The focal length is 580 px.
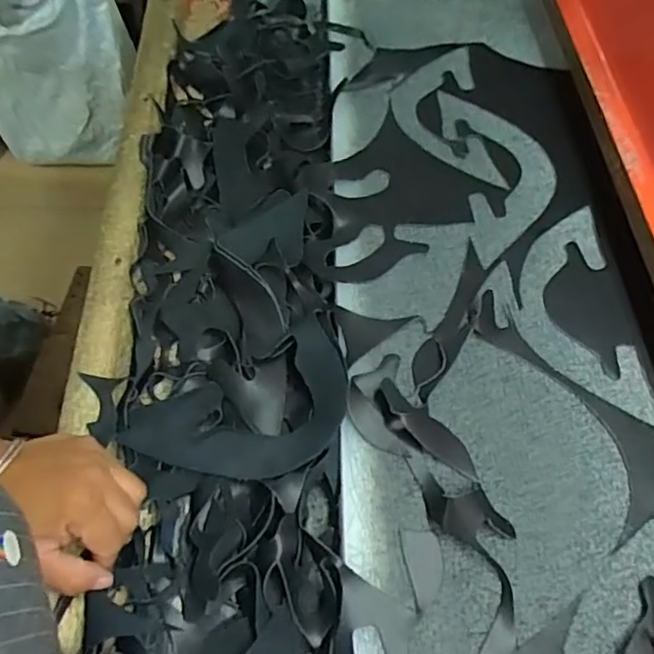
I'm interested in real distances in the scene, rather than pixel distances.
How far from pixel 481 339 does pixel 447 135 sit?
0.273 m

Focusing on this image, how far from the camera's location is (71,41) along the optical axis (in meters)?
1.357

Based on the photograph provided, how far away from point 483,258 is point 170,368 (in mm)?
331

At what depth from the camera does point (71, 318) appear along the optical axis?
1.474 metres

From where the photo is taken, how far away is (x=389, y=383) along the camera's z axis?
514 mm

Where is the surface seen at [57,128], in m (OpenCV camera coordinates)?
(-0.749, -0.552, 1.626)

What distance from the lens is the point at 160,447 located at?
1.580 feet

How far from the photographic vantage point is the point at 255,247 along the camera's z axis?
1.964 ft

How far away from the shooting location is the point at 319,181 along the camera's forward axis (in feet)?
2.065

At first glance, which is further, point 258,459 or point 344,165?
point 344,165

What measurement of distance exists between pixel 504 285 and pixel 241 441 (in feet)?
0.981

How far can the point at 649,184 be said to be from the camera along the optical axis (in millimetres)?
586

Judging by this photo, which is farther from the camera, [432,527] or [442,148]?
[442,148]

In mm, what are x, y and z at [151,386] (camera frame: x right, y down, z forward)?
(-156, 52, 517)

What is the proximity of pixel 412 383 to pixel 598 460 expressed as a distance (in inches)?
6.70

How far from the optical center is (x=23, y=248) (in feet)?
5.392

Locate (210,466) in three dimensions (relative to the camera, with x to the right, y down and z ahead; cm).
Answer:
(-9.6, 11.6, 48.5)

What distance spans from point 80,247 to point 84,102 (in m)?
0.403

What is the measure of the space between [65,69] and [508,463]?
152.6 centimetres

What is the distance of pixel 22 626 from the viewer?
10.59 inches

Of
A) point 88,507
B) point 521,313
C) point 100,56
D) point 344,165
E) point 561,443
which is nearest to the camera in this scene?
point 88,507

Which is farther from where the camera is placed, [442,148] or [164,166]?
[442,148]

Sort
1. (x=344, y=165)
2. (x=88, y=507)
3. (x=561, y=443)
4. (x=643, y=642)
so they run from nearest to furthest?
(x=88, y=507)
(x=643, y=642)
(x=561, y=443)
(x=344, y=165)
